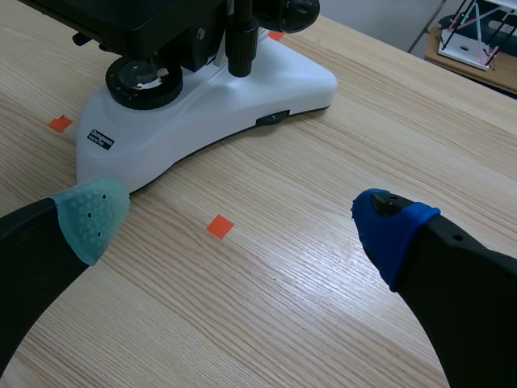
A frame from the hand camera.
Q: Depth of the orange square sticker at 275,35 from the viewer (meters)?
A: The range from the camera to the orange square sticker at 275,35 is 0.456 m.
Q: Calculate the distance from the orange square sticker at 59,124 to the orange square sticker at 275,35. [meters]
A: A string stretched from the orange square sticker at 59,124 to the orange square sticker at 275,35 would measure 0.307 m.
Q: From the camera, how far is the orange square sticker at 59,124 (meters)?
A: The orange square sticker at 59,124 appears at a camera distance of 0.342 m.
